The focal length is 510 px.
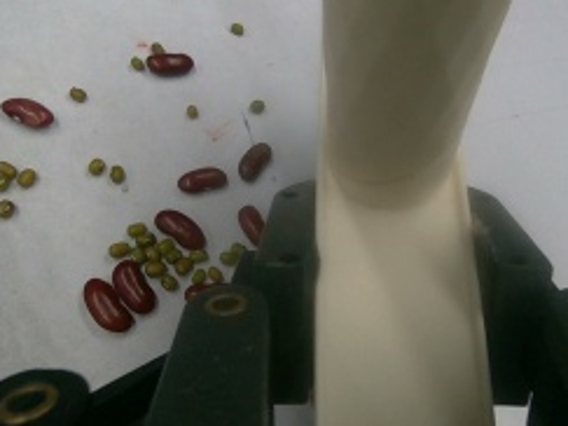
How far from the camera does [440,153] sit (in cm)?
9.2

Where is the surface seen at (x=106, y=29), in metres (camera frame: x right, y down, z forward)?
(-0.062, -0.065, 0.188)

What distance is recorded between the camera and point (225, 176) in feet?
0.56

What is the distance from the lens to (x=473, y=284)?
82 millimetres

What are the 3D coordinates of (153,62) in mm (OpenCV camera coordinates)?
(-45, -53, 182)

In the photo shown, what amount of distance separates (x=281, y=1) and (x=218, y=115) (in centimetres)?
7.2

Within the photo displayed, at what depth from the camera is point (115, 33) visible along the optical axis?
188 mm

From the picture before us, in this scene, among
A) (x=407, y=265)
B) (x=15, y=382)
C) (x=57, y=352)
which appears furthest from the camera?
(x=57, y=352)

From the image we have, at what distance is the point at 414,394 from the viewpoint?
0.07 meters

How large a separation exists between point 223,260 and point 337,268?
0.252ft

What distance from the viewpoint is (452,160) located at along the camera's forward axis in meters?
0.10

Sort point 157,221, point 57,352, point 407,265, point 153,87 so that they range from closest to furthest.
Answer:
point 407,265
point 57,352
point 157,221
point 153,87

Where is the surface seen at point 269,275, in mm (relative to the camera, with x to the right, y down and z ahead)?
(-2, 10, 80)

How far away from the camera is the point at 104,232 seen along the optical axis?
154 mm

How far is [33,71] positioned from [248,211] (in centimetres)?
8.2

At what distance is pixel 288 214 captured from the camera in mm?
96

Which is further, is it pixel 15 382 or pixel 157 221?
pixel 157 221

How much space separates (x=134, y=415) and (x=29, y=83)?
134 millimetres

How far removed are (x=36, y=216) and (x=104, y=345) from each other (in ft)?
0.14

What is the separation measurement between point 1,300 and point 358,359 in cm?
10.4

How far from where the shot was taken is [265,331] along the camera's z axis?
68 millimetres

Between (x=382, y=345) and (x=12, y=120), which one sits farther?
(x=12, y=120)
